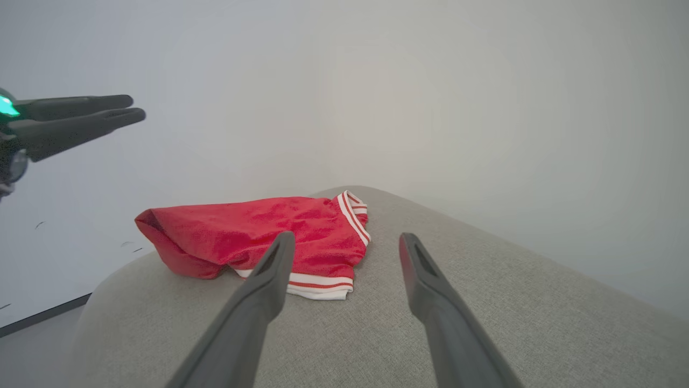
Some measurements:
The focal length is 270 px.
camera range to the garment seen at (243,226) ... 334 millimeters
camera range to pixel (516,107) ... 443 millimeters
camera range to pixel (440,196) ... 612 millimeters
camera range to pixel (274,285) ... 86 millimeters
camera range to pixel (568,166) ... 405 millimeters
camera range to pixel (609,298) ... 271 millimeters
